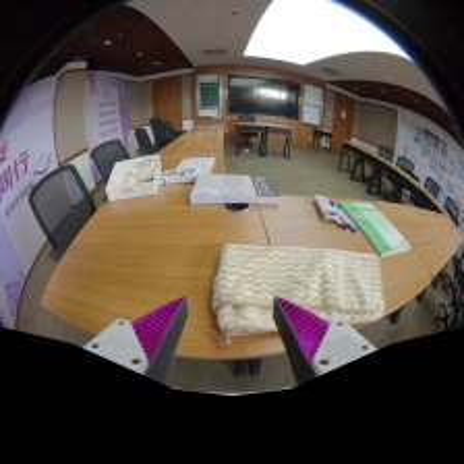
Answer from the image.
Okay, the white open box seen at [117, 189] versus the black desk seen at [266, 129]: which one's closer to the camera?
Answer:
the white open box
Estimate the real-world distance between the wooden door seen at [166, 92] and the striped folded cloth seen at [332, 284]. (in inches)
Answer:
247.6 in
